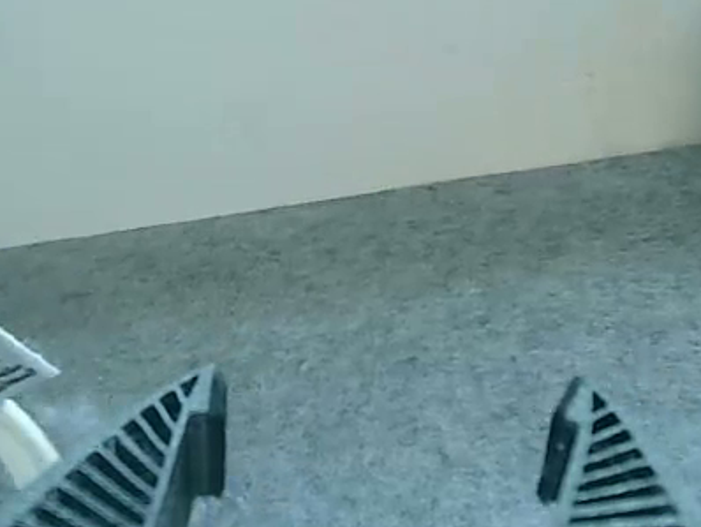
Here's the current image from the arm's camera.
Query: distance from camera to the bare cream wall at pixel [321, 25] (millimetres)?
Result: 460 mm.
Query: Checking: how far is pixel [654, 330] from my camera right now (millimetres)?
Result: 382 mm.
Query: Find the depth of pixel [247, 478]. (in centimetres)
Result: 31 cm.
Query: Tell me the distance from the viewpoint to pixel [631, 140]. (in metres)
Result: 0.54 m.
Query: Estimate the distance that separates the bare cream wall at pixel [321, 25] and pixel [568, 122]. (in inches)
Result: 7 in.
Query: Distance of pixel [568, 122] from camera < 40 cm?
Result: No.
